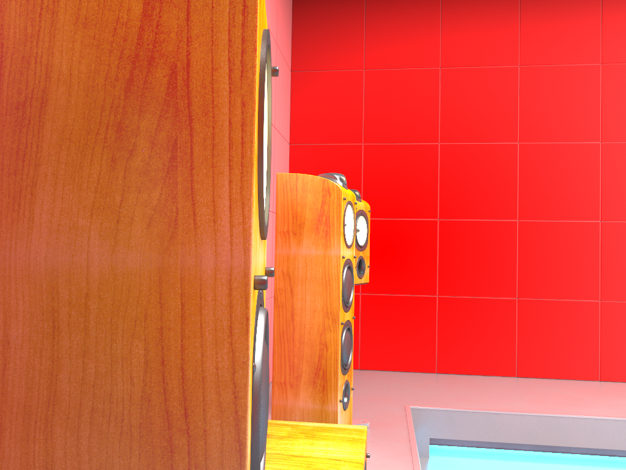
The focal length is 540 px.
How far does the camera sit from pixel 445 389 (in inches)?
123

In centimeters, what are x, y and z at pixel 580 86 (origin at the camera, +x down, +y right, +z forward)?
(-94, 170, 345)

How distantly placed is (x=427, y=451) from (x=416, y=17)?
268cm

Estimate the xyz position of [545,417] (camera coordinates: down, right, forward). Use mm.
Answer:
(894, 1144, 2665)

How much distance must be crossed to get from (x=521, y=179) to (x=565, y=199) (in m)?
0.30

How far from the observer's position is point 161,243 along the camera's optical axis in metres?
0.33

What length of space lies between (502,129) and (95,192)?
139 inches

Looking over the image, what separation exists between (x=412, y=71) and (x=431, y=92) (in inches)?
7.5

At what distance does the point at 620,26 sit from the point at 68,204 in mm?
3969

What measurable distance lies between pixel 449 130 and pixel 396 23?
2.63 feet

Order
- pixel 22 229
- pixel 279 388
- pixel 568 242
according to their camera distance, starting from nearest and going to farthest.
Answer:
pixel 22 229 < pixel 279 388 < pixel 568 242

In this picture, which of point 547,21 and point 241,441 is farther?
point 547,21

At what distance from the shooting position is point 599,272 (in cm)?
341

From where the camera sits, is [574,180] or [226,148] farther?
[574,180]

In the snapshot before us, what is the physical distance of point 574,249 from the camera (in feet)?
11.2

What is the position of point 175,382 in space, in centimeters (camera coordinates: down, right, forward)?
(9, -8, 33)

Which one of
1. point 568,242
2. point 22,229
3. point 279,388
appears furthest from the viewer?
point 568,242

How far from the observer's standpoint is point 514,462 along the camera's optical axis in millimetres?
2696

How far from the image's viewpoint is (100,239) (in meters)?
0.33

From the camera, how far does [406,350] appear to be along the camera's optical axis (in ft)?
11.6

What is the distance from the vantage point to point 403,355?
355cm

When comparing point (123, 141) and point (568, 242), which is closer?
point (123, 141)

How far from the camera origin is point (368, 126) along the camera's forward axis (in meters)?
3.62
